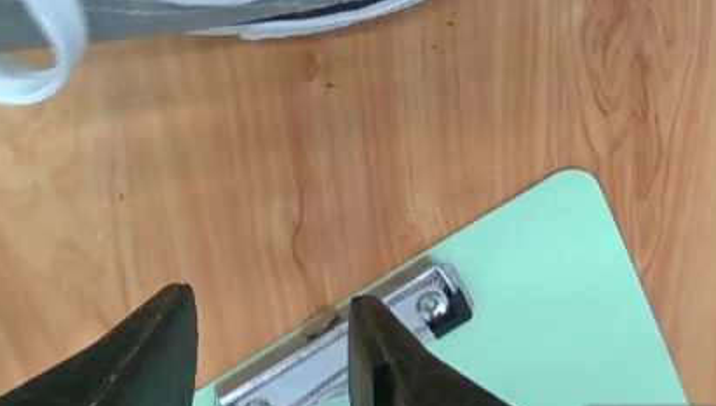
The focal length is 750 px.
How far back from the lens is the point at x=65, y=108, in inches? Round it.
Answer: 8 in
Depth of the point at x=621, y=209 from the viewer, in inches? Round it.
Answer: 11 in
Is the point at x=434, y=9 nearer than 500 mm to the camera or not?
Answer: Yes
